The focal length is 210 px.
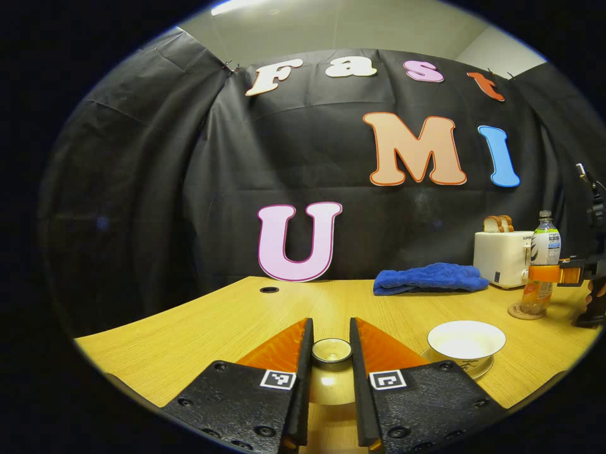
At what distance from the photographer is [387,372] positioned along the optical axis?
2.41 inches

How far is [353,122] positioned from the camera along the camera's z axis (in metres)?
0.655

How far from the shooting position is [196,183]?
1.947 ft

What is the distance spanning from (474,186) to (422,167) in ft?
0.720

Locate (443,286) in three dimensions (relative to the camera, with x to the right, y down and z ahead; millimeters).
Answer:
(336, 168, 385)

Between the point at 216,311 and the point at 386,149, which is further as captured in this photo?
the point at 386,149

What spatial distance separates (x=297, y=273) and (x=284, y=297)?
0.577ft

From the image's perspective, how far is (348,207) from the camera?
658mm

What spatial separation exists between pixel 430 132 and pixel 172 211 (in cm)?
94.3

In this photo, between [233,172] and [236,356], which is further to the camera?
[233,172]

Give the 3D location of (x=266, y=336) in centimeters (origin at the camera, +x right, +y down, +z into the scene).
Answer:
(-6.2, 19.0, 26.7)

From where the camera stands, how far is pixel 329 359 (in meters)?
0.093

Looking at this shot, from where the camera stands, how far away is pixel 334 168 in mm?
668

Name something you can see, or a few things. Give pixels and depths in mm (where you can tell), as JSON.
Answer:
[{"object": "blue towel", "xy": [428, 277], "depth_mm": 421}, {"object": "white teacup", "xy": [466, 339]}, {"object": "water bottle", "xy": [543, 252]}, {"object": "wooden table", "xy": [213, 328], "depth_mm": 277}, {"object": "teacup lid", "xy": [332, 352], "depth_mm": 100}]

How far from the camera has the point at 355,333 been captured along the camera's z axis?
0.382 feet

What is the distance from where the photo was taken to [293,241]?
0.693 m

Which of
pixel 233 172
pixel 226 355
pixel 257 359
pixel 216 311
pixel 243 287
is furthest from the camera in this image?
pixel 233 172

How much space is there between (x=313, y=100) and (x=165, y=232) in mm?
782
